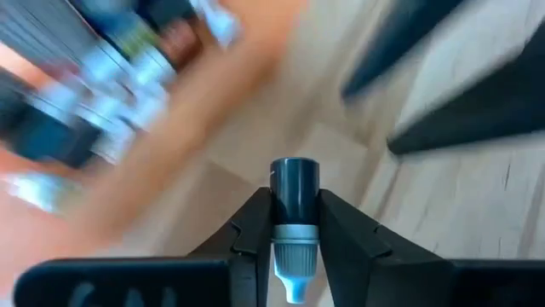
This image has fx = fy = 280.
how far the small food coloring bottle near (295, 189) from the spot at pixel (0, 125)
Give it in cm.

14.0 cm

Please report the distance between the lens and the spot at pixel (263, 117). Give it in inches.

6.2 in.

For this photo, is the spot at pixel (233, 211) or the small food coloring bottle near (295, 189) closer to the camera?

Going with the small food coloring bottle near (295, 189).

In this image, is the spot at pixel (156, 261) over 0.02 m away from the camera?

Yes

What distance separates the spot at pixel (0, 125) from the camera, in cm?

That's 12.6 cm.

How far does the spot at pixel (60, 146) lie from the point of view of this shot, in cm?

It's roughly 12.9 cm from the lens.

